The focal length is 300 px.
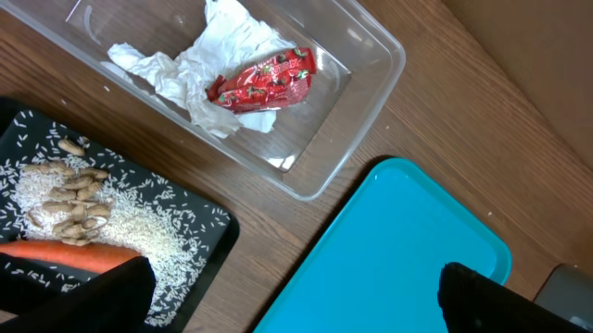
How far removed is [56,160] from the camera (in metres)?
0.313

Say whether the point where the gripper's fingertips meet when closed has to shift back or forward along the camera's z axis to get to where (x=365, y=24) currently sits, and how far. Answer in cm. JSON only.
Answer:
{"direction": "forward", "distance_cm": 19.2}

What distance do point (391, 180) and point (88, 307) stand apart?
39.2cm

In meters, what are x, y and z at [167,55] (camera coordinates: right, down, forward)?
(-0.134, -0.114, 0.305)

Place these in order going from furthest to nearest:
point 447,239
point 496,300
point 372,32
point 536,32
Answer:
point 447,239
point 536,32
point 372,32
point 496,300

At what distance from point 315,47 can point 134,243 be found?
1.034ft

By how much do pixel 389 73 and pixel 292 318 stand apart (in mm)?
333

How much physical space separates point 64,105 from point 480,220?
1.881 feet

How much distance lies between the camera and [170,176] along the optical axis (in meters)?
0.350

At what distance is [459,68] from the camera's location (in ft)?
1.402

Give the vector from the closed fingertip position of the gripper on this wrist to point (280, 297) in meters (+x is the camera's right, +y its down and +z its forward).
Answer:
(-0.023, 0.136, 0.295)

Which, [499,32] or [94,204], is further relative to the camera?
[499,32]

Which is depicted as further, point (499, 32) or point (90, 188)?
point (499, 32)

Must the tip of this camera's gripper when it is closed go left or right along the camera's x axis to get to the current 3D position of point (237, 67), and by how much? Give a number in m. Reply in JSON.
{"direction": "left", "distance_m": 0.066}

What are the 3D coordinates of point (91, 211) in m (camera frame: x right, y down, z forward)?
(-0.224, 0.047, 0.322)

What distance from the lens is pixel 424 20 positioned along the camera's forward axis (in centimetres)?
40.6

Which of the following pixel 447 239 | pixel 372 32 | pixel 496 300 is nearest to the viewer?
pixel 496 300

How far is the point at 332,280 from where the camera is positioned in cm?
41.4

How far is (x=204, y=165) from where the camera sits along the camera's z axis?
14.09 inches

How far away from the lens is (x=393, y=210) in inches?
16.71

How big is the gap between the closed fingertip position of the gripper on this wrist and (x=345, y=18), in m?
0.273

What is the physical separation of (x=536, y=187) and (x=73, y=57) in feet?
2.194

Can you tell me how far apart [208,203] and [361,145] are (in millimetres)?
210

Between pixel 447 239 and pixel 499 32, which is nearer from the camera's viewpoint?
pixel 499 32

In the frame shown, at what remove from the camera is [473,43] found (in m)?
0.428

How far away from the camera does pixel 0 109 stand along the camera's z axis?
297 millimetres

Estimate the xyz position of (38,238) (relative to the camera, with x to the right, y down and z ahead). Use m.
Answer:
(-0.276, 0.075, 0.316)
